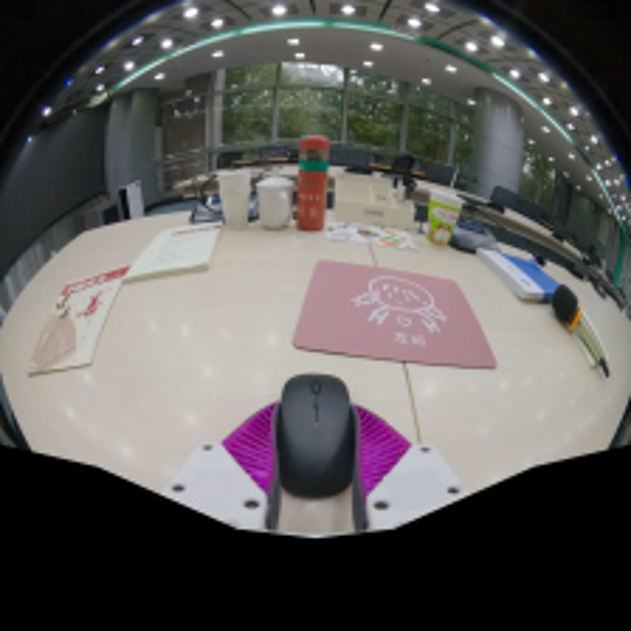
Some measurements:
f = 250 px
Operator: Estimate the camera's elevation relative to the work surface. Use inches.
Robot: 8 in.
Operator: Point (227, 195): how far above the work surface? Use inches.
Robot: 3 in.
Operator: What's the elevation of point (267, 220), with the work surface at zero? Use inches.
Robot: 1 in.
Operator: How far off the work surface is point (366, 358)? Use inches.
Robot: 0 in.
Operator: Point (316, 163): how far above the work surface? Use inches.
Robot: 6 in.
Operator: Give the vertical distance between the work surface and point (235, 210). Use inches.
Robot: 2 in.
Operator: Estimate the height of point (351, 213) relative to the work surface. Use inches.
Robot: 1 in.
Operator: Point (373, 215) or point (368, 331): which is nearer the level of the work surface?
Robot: Point (368, 331).
